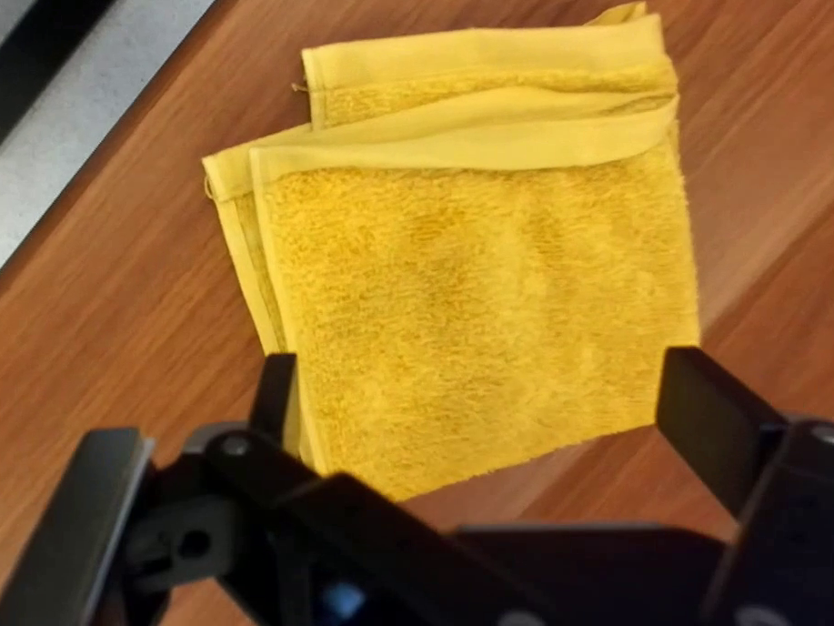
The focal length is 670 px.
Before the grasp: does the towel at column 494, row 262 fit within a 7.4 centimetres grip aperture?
nope
